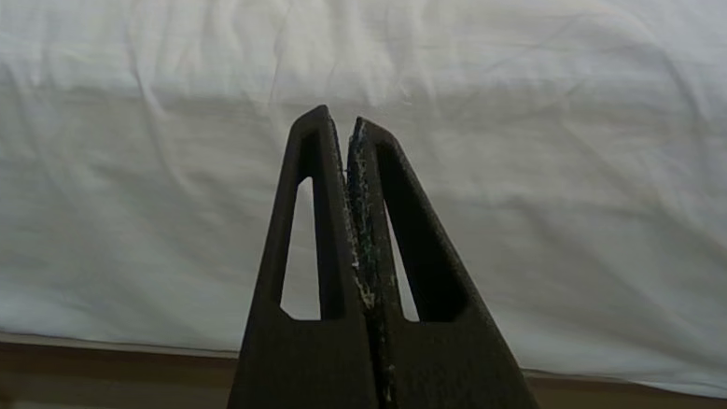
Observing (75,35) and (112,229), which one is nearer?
(75,35)

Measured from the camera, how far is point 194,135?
324 millimetres

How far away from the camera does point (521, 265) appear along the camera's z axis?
0.370 m

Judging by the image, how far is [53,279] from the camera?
0.402m

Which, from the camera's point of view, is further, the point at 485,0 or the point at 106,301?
the point at 106,301

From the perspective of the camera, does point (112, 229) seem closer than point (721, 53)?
No

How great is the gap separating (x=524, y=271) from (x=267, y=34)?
205 millimetres

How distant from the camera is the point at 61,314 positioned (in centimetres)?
42.1

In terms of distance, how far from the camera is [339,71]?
0.311 metres

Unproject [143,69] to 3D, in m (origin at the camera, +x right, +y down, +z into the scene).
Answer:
(-0.119, -0.073, 0.313)

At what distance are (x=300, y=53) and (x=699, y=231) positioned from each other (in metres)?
0.236

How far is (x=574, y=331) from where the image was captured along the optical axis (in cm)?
40.6

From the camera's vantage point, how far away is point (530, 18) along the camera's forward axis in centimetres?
31.5

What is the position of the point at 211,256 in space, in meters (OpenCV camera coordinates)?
(-0.097, 0.033, 0.379)

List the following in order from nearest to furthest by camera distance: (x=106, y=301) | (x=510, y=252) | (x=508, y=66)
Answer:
(x=508, y=66) → (x=510, y=252) → (x=106, y=301)

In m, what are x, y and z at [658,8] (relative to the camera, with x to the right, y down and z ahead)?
(0.153, -0.102, 0.322)

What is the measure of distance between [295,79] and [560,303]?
0.706 feet

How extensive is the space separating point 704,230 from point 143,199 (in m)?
0.315

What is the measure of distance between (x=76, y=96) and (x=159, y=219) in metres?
0.088

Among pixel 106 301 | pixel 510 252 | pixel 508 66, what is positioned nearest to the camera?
pixel 508 66

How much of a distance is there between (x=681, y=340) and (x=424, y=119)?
0.743ft

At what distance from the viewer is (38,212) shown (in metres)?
0.364

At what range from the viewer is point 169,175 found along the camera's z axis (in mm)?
339
